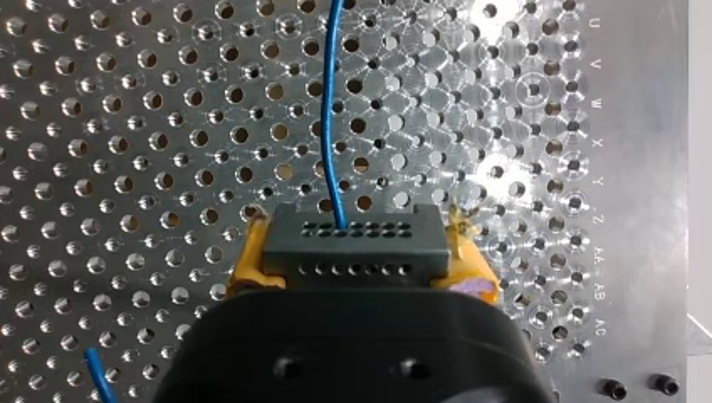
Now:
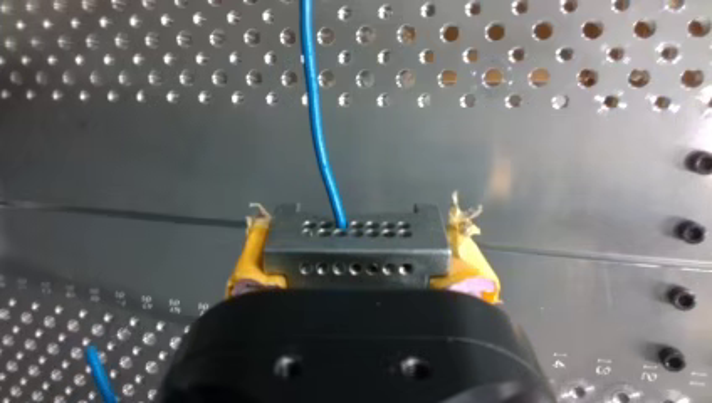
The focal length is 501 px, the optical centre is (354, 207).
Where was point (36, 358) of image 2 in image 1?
out of view
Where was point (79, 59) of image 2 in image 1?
out of view
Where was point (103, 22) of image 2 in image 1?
out of view
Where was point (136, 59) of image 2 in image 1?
out of view
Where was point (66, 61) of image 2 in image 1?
out of view
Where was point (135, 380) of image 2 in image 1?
out of view
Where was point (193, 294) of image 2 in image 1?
out of view
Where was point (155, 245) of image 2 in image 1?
out of view
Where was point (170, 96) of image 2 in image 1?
out of view
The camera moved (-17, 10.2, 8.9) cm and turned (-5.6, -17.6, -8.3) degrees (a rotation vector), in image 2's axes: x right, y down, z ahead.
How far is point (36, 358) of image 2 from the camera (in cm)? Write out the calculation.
In image 1: out of view, so can't triangulate
Depth by eye ≈ 35.3 cm
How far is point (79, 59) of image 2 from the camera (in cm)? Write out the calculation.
In image 1: out of view, so can't triangulate
Depth by eye ≈ 29.4 cm
